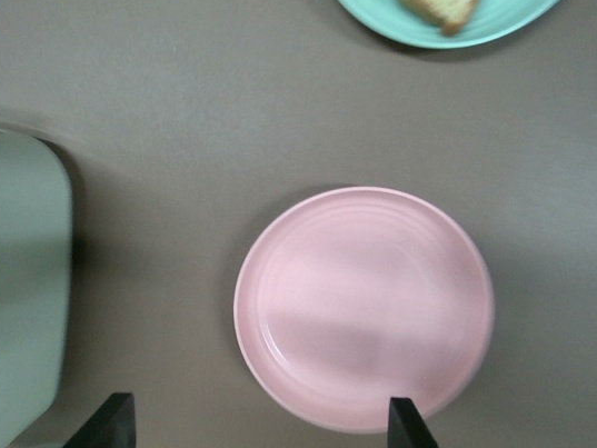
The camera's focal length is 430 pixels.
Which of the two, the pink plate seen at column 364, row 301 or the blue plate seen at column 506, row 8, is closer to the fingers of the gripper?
the pink plate
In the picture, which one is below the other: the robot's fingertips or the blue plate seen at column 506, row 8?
the robot's fingertips
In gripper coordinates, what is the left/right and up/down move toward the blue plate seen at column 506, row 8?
right by 16.4 cm and up by 22.5 cm
